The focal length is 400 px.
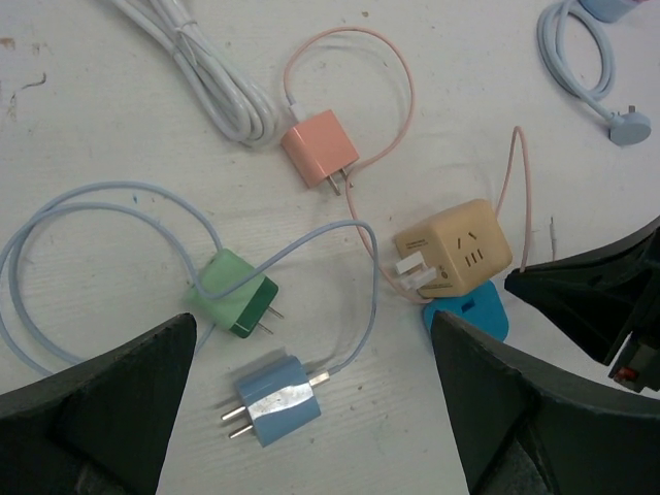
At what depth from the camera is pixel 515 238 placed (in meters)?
0.377

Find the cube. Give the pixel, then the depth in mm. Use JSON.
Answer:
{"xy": [454, 248], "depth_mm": 278}

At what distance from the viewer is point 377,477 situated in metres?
0.293

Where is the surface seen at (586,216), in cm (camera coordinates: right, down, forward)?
(26.3, -3.7, 41.9)

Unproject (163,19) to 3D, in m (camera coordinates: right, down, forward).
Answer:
(-0.109, -0.146, 0.250)

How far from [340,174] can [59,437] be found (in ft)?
0.878

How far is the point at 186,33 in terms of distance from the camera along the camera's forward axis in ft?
0.803

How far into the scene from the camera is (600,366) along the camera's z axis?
397 mm

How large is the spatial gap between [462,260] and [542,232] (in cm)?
16.3

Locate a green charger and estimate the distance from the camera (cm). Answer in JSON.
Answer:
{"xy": [235, 294], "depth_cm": 24.6}

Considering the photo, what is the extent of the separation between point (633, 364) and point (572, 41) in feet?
1.304

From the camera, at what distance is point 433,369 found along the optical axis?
32.3cm

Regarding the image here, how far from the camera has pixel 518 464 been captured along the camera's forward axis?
8.2cm

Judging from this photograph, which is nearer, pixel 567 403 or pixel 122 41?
pixel 567 403

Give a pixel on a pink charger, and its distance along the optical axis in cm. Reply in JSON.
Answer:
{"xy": [322, 150], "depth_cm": 28.4}

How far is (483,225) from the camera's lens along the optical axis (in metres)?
0.291

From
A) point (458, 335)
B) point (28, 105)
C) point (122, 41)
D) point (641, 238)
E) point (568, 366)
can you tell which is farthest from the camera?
point (568, 366)

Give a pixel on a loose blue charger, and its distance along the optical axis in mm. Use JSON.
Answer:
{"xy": [273, 400], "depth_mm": 246}

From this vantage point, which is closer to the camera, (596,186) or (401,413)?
(401,413)

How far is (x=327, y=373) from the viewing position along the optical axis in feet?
0.942

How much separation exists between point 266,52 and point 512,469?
0.312 m
